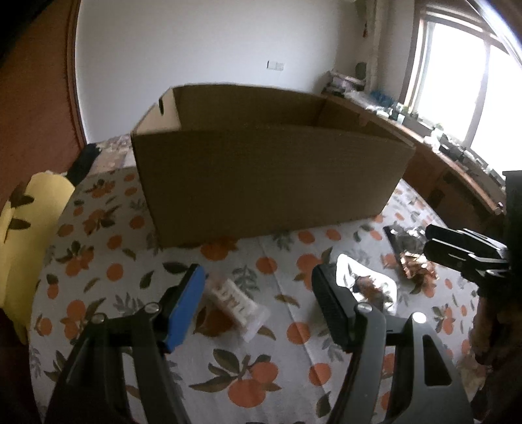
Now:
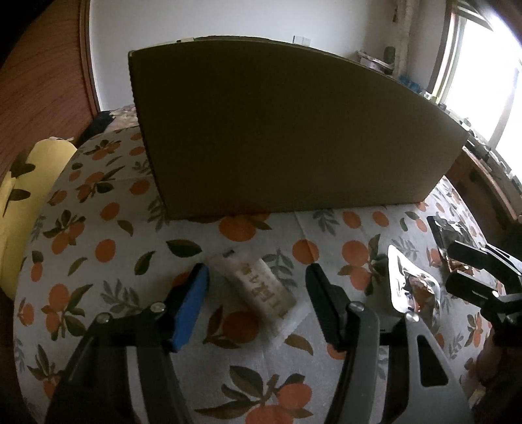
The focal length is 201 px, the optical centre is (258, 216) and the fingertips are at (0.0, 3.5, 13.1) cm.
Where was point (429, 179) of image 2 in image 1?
[378, 195]
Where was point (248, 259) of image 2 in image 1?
[219, 280]
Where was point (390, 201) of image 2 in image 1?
[344, 219]
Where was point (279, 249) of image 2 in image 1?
[245, 265]
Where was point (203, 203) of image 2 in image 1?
[187, 234]
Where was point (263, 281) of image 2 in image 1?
[231, 294]
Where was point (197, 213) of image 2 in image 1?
[184, 241]
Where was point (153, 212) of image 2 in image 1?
[151, 242]
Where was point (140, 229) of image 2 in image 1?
[141, 255]
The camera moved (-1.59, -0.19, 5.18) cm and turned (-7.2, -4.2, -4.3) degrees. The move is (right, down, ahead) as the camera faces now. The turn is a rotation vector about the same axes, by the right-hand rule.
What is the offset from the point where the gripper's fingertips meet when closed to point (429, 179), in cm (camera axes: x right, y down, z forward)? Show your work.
Same point in image 1: (378, 195)
Lens distortion: too large to triangulate
Depth ~ 16.6 cm
Right of the camera ~ 19.7 cm
Down from the camera ~ -4.3 cm
Offset = (right, down, depth) - fingertips = (19.7, -4.3, 16.6) - (0.0, 3.5, 13.1) = (19.7, -7.8, 3.5) cm
Between the fingers? no
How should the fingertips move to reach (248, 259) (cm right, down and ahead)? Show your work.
Same point in image 1: (219, 280)
Lens distortion: too large to triangulate
Depth ~ 13.6 cm
Right of the camera = (x - centre x) * depth / focal length = (248 - 258) * 13.6 / 201 = -0.7 cm
Down from the camera = (y - centre y) * depth / focal length = (259 - 216) * 13.6 / 201 = 2.9 cm
Offset = (right, down, depth) - fingertips = (-0.7, 2.9, 13.6) - (0.0, 3.5, 13.1) = (-0.7, -0.6, 0.5) cm
Between the fingers? maybe
